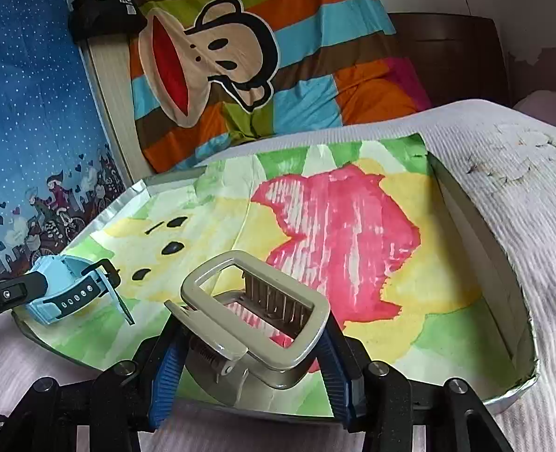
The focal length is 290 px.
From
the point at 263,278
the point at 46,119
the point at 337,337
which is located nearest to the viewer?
the point at 337,337

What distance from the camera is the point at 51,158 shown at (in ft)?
2.37

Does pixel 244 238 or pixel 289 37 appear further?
pixel 289 37

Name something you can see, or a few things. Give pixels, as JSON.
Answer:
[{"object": "beige hair clip", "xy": [260, 318]}]

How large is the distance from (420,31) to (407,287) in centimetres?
148.5

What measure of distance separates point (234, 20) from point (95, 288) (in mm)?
1455

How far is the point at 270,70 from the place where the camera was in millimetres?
1179

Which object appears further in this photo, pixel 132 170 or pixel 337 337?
pixel 132 170

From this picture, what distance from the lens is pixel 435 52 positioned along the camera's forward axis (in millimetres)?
1076

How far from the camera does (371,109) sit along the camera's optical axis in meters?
0.98

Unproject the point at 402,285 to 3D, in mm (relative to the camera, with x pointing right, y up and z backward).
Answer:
(80, -36, -167)

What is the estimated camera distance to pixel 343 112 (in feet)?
3.35

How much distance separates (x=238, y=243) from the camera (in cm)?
23.8

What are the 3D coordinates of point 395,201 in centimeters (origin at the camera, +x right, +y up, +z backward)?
(10.1, 2.1, -23.2)

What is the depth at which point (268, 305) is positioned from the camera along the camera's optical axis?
118 mm

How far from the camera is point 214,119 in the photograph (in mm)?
1118

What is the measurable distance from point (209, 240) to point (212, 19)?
4.599ft

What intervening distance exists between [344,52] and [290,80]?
0.28 m
